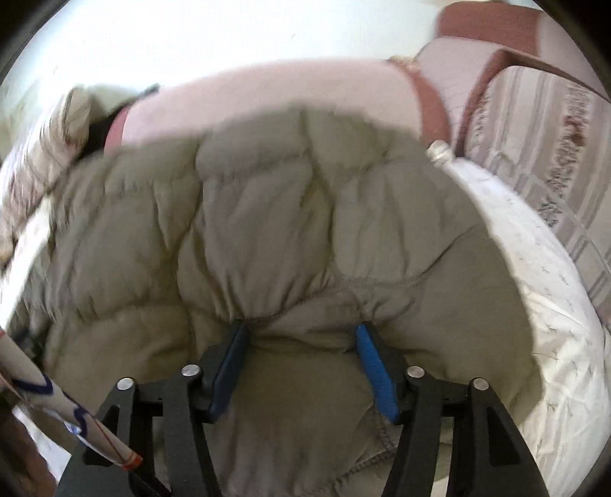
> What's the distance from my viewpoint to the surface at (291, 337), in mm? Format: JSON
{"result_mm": 115}
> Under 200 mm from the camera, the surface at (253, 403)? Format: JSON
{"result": true}
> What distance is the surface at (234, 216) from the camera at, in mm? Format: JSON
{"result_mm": 135}
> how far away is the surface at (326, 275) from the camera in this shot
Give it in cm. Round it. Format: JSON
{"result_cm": 13}
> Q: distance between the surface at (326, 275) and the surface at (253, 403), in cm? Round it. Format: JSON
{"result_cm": 8}
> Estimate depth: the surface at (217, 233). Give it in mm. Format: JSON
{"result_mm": 130}
